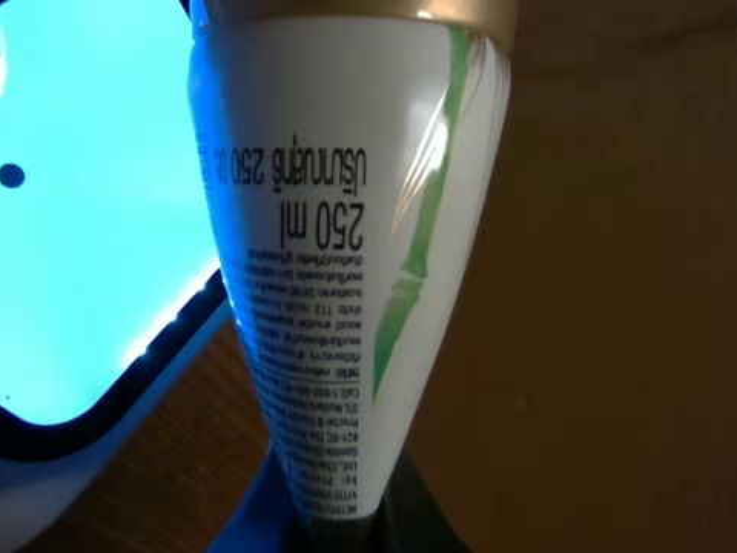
In the comparison between point <148, 529> and point <450, 225>, the closer to the camera is point <450, 225>.
Compared with point <639, 114>, point <711, 288> is farther from the lens by four centimetres.
For point <17, 398> versus point <138, 519>, closer to the camera is point <17, 398>.
The camera depth at point <421, 292> is six centimetres.
